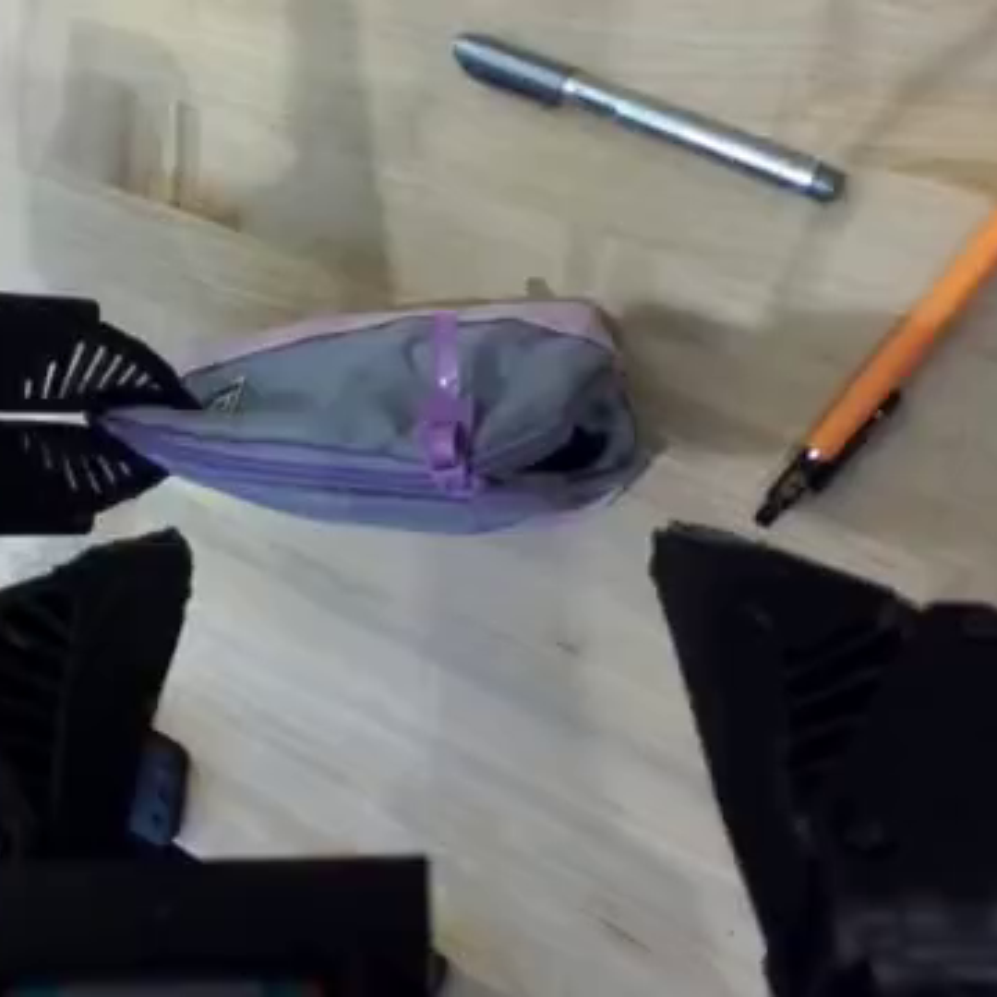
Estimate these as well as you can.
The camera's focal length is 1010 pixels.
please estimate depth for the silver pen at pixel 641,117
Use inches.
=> 13.5 in.
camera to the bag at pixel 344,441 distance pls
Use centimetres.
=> 33.3 cm.
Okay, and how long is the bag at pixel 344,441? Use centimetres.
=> 18.6 cm.
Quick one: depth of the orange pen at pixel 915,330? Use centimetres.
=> 32.1 cm.
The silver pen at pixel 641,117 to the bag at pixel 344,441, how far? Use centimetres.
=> 14.8 cm.
